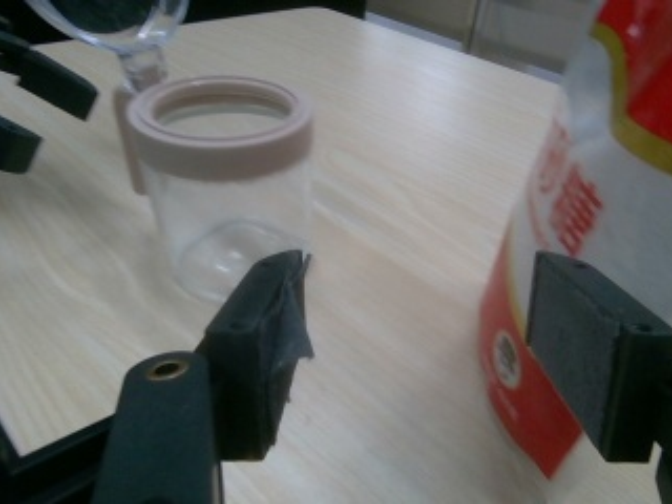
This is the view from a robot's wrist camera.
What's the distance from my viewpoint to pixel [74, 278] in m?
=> 0.261
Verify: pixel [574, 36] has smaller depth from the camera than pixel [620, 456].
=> No.
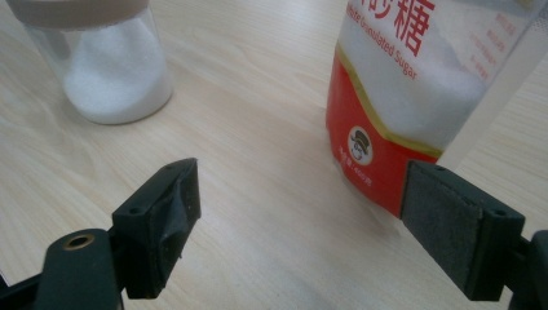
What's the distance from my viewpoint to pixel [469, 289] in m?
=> 0.070
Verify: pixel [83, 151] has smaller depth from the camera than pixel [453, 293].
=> No.
